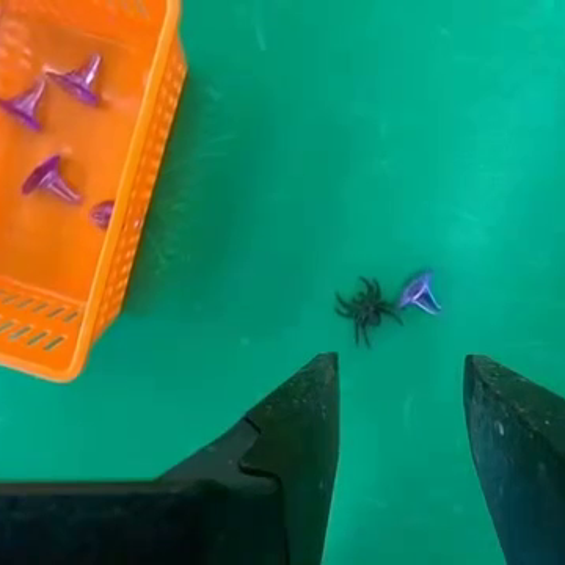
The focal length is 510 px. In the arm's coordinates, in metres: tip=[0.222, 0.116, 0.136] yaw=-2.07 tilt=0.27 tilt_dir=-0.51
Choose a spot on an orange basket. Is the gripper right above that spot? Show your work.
Orange basket: pixel (0, 187)
Spot straight below the gripper: (378, 302)
Gap right in the image: about -0.176 m
Gap up in the image: about 0.055 m
Image right, in the arm's axes = (cos(yaw), sin(yaw)) = (cos(-2.07), sin(-2.07)) = (-0.479, -0.878)
Image up, in the arm's axes = (-sin(yaw), cos(yaw)) = (0.878, -0.479)
Move = gap right * image right + gap up * image up = -0.176 * (-0.479, -0.878) + 0.055 * (0.878, -0.479) = (0.133, 0.128) m
Goal = tip + move = (0.222, 0.116) + (0.133, 0.128) = (0.355, 0.244) m
Length of the move = sqrt(0.133^2 + 0.128^2) = 0.185 m
Lined up (within 0.02 m)? 0.185 >= 0.02, so no
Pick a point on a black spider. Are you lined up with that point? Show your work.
Black spider: pixel (364, 306)
Spot straight below the gripper: (378, 302)
Gap right in the image: about -0.007 m
Gap up in the image: about -0.002 m
Image right, in the arm's axes = (cos(yaw), sin(yaw)) = (cos(-2.07), sin(-2.07)) = (-0.479, -0.878)
Image up, in the arm's axes = (-sin(yaw), cos(yaw)) = (0.878, -0.479)
Move = gap right * image right + gap up * image up = -0.007 * (-0.479, -0.878) + (-0.002) * (0.878, -0.479) = (0.002, 0.007) m
Goal = tip + move = (0.222, 0.116) + (0.002, 0.007) = (0.224, 0.123) m
Length of the move = sqrt(0.002^2 + 0.007^2) = 0.007 m
Lined up (within 0.02 m)? 0.007 < 0.02, so yes
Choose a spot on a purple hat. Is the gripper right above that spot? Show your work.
Purple hat: pixel (418, 294)
Spot straight below the gripper: (378, 302)
Gap right in the image: about 0.020 m
Gap up in the image: about 0.004 m
Image right, in the arm's axes = (cos(yaw), sin(yaw)) = (cos(-2.07), sin(-2.07)) = (-0.479, -0.878)
Image up, in the arm's axes = (-sin(yaw), cos(yaw)) = (0.878, -0.479)
Move = gap right * image right + gap up * image up = 0.020 * (-0.479, -0.878) + 0.004 * (0.878, -0.479) = (-0.006, -0.019) m
Goal = tip + move = (0.222, 0.116) + (-0.006, -0.019) = (0.216, 0.097) m
Length of the move = sqrt((-0.006)^2 + (-0.019)^2) = 0.01992 m
Lined up (within 0.02 m)? 0.01992 < 0.02, so yes
